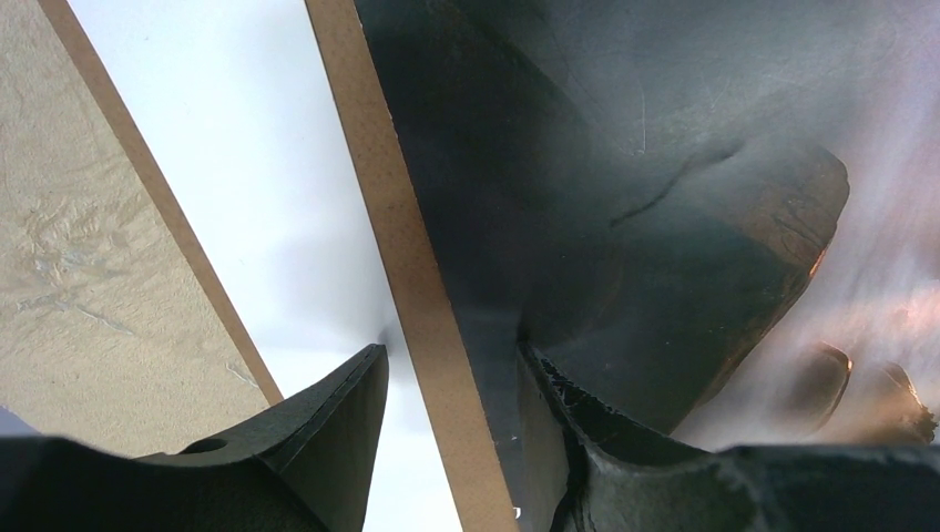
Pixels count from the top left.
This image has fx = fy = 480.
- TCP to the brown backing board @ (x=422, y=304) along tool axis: 0.7cm.
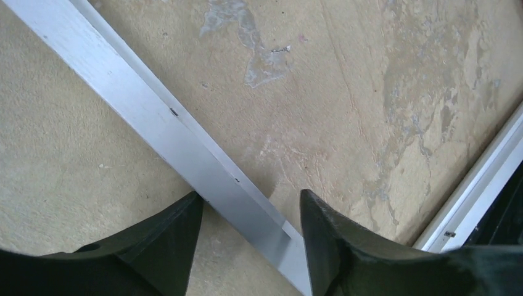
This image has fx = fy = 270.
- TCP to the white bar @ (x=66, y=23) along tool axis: 2.3cm.
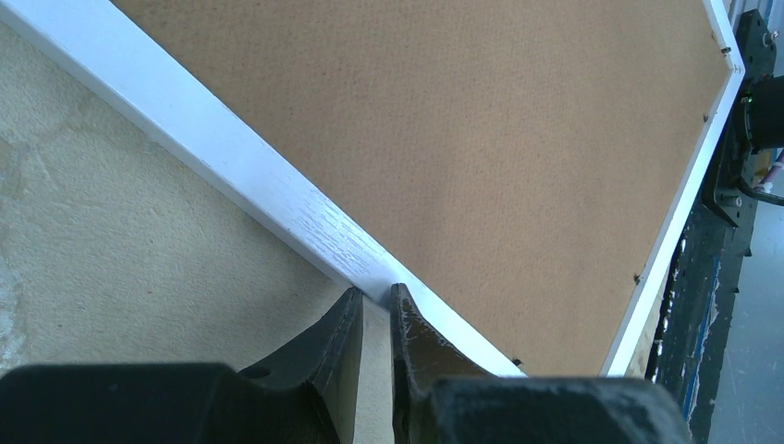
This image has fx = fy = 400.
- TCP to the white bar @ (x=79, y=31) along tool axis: 3.2cm.
